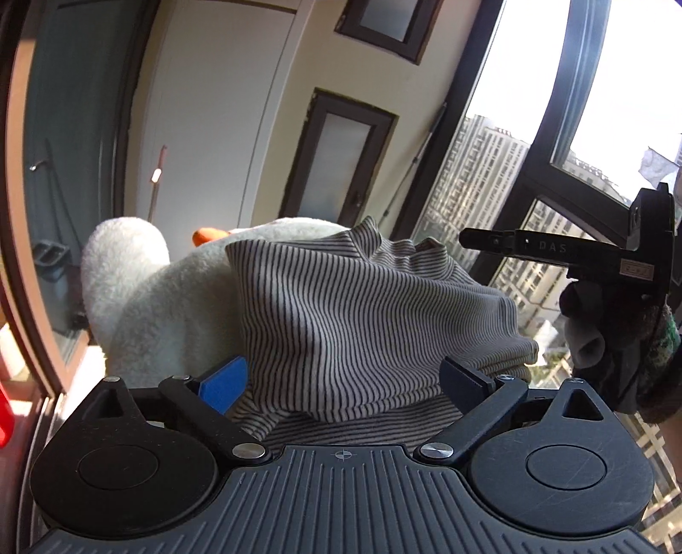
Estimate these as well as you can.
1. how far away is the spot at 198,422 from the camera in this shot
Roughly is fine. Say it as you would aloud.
Seven centimetres.
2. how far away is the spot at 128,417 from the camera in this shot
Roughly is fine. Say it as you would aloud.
Six centimetres.
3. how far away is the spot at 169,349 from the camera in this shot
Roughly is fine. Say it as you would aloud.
Twenty centimetres.
